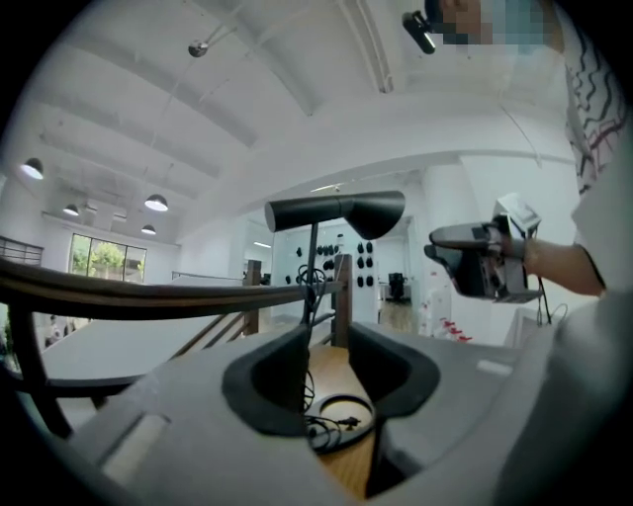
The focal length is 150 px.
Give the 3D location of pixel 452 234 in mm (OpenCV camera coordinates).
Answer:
(172, -20, 159)

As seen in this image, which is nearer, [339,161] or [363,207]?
[363,207]

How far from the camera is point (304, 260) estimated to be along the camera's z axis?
3.92 meters

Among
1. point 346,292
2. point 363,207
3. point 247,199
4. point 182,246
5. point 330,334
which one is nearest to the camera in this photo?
point 363,207

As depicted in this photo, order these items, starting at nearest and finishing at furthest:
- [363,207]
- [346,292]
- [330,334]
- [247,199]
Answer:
[363,207], [330,334], [346,292], [247,199]

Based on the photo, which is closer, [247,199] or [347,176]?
[347,176]

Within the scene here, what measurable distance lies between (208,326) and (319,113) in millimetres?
3393

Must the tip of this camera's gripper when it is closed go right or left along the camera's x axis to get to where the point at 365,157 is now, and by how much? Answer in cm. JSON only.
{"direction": "right", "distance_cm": 45.2}

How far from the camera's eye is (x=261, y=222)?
3.61 meters

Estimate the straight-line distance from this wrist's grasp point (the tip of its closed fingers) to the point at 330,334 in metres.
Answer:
1.15

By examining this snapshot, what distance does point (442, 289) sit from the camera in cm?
176.9

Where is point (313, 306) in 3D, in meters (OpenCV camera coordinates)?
(-0.013, 0.085, 0.213)

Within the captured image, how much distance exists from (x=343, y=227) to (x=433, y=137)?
2659 mm

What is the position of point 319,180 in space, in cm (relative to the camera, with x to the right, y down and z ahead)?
(-2.2, -83.1, 168.5)

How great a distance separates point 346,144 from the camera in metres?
1.55

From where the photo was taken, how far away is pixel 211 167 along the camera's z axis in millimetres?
2998

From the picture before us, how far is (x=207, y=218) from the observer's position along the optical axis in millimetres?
3074

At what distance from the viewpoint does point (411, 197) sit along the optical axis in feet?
9.82

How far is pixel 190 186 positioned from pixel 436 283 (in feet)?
20.11

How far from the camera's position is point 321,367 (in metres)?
0.48

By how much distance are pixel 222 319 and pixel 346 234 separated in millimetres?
2974

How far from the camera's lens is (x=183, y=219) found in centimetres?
442.5

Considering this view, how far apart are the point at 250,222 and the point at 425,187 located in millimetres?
4040

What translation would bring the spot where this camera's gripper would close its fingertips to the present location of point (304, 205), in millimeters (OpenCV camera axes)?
(-34, -121, 107)

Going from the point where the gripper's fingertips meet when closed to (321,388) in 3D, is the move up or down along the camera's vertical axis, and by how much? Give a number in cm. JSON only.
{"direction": "down", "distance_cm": 36.8}

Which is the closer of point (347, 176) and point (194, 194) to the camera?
point (347, 176)

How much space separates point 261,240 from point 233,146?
255.6cm
